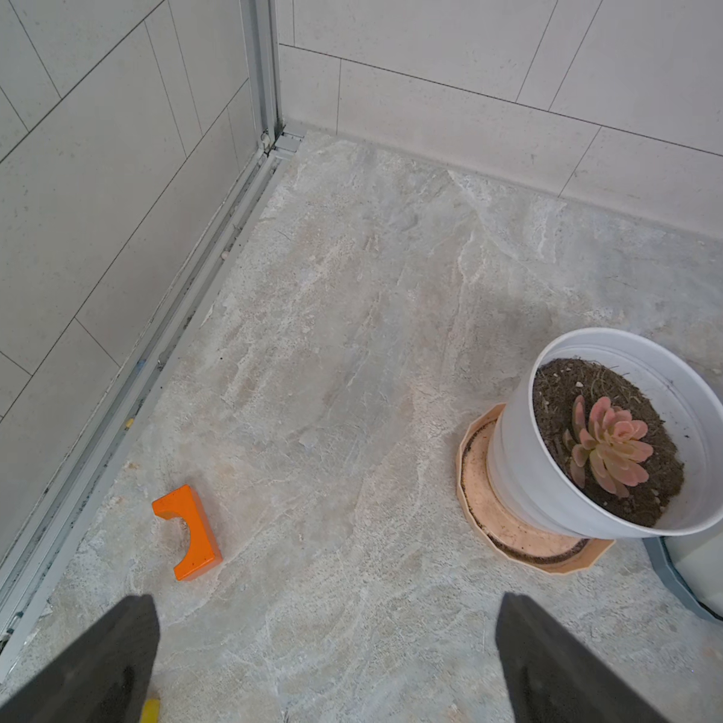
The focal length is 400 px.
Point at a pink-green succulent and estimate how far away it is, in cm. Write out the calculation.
Position in the image: (608, 435)
Edge pixels: (599, 485), (616, 406)
Span in the image = sqrt((616 - 599)**2 + (485 - 406)**2) = 81 px
True span ~ 5.3 cm
Distance from the camera = focal length * true span / span in the image = 400 * 5.3 / 81 = 26.2 cm
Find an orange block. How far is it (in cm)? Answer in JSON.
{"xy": [182, 505], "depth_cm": 30.7}
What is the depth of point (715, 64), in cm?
38.1
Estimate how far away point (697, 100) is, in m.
0.405
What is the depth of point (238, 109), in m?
0.491
